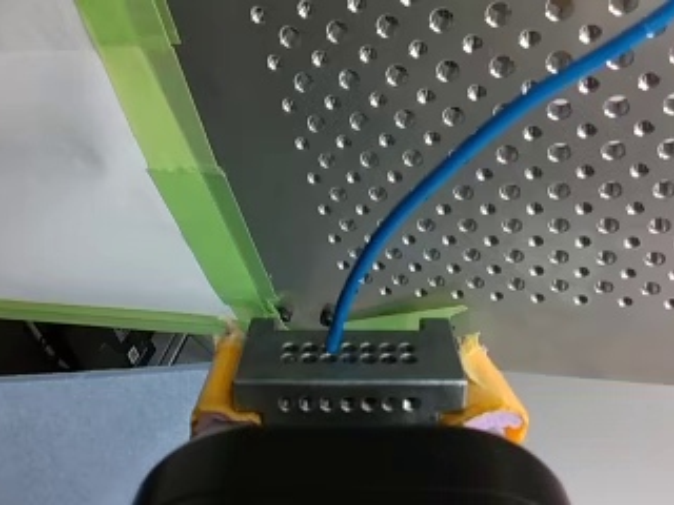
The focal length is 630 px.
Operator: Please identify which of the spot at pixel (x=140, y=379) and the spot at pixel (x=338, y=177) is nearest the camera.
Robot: the spot at pixel (x=338, y=177)
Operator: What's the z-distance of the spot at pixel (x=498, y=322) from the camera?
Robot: 34.9 cm
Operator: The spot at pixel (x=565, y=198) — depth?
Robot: 27.6 cm
